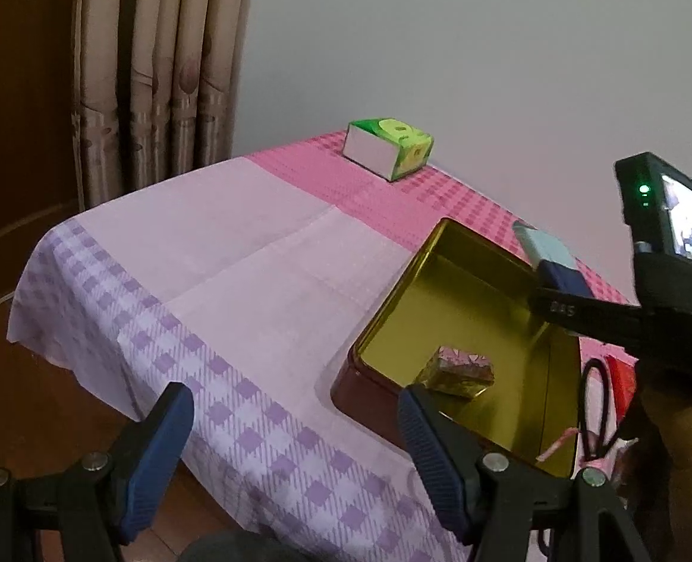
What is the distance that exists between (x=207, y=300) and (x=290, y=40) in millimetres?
680

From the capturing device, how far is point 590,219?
1.727ft

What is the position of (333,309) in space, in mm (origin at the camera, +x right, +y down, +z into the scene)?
(-10, 24, 304)

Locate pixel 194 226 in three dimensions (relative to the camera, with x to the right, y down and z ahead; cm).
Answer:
(-14.7, -5.5, 33.1)

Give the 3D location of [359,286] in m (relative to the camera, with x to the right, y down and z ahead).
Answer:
(0.013, 0.005, 0.336)

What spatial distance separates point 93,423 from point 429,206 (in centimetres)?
76.0

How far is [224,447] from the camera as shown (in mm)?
190

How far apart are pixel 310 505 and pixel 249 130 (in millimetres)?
884

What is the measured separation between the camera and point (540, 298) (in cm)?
20.0

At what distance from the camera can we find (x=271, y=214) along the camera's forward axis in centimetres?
38.2

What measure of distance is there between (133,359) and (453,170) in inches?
23.79

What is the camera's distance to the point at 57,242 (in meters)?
0.258

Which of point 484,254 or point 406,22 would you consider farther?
point 406,22

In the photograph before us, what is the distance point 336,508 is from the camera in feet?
0.593

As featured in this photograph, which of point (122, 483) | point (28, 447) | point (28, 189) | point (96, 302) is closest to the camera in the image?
point (122, 483)

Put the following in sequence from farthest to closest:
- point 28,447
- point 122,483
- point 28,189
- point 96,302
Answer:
1. point 28,189
2. point 28,447
3. point 96,302
4. point 122,483

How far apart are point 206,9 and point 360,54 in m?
0.384

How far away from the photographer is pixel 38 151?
0.596 m

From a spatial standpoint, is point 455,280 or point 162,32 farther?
point 162,32

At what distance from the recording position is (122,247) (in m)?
0.281

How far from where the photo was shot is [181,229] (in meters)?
0.322

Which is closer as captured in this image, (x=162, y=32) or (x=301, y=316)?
(x=301, y=316)

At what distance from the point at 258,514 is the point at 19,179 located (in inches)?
36.07
